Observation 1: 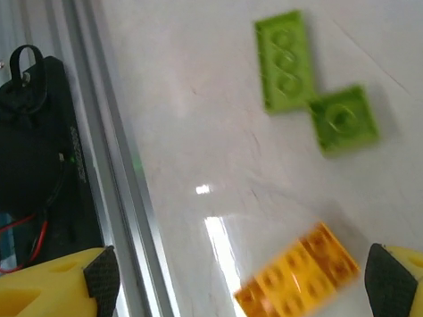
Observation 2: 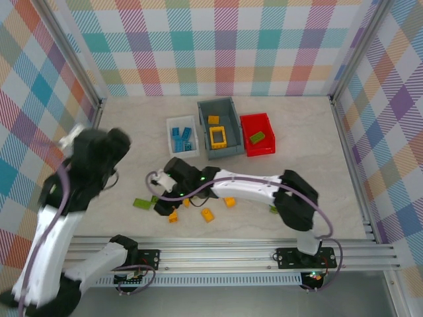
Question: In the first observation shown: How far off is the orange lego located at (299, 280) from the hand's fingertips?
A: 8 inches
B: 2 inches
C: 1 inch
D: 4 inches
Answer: D: 4 inches

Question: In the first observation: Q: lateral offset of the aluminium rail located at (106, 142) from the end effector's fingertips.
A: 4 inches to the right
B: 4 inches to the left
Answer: B: 4 inches to the left

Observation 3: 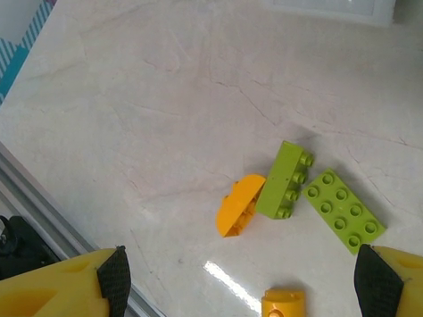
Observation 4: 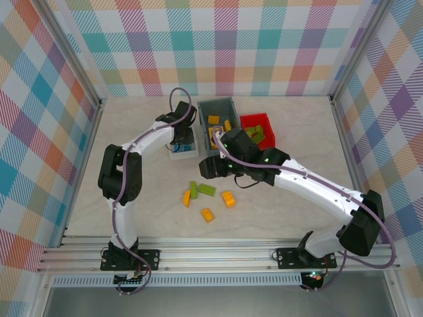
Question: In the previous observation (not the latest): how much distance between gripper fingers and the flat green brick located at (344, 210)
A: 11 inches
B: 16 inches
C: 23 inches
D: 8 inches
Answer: D: 8 inches

